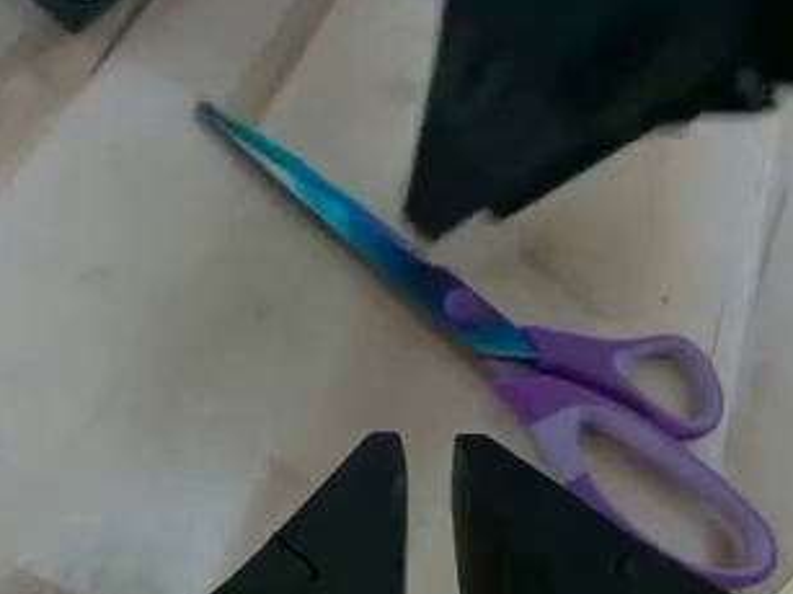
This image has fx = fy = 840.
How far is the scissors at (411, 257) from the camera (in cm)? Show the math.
Physical size ~ 20.7 cm
Edges: (201, 104), (751, 504)
Apparent size = sqrt((751 - 201)**2 + (504 - 104)**2) = 680 px
Depth = focal length * physical size / apparent size = 840 * 20.7 / 680 = 25.6 cm
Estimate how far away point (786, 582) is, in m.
0.260
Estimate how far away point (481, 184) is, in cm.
19.4
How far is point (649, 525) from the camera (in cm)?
24.6
